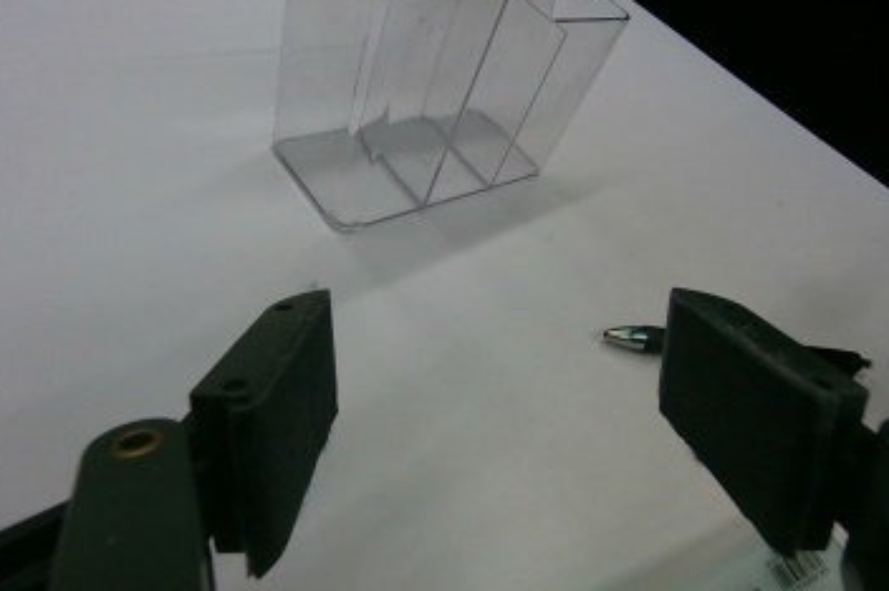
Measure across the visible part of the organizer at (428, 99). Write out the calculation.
Real span ≈ 13.7 cm
Edge pixels: (276, 107), (579, 107)
Span in pixels = 579 − 276 = 303 px
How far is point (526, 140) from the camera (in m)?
0.254
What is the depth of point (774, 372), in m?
0.074
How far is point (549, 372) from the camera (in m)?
0.207
